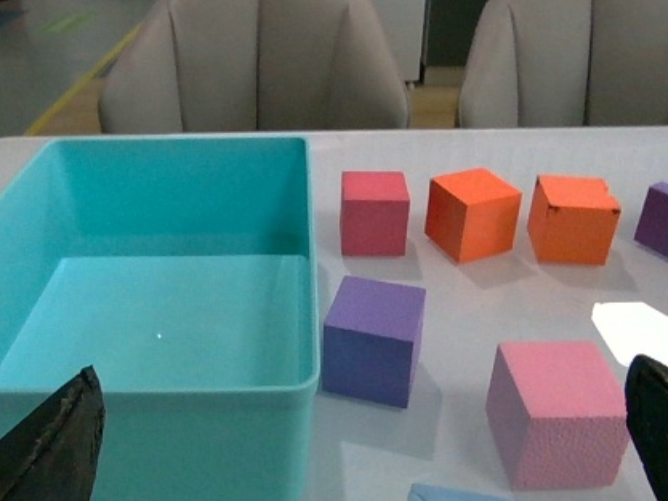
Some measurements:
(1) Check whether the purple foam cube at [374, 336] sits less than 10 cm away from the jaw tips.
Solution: No.
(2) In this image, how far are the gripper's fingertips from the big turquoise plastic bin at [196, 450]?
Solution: Looks like 24.9 cm.
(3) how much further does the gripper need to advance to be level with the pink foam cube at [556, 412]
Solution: Close to 16.8 cm.
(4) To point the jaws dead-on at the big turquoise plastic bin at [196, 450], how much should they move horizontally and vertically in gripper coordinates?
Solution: The gripper should go 5.5 cm to the left and 19.2 cm down.
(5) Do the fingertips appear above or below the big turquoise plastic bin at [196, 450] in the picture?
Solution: In the picture, the fingertips are above the big turquoise plastic bin at [196, 450].
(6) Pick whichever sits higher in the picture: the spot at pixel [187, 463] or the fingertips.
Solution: In the picture, the fingertips appear higher than the spot at pixel [187, 463].
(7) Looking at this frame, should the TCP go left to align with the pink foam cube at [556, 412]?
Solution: No.
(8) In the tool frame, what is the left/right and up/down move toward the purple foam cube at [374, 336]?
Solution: To center the purple foam cube at [374, 336] on the tool axis, the gripper moves 4.5 cm to the right and 18.7 cm down.
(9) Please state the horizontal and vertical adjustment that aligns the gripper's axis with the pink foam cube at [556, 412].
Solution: To line the gripper up with the pink foam cube at [556, 412] in its own frame, it should move 13.5 cm to the right and 18.6 cm down.
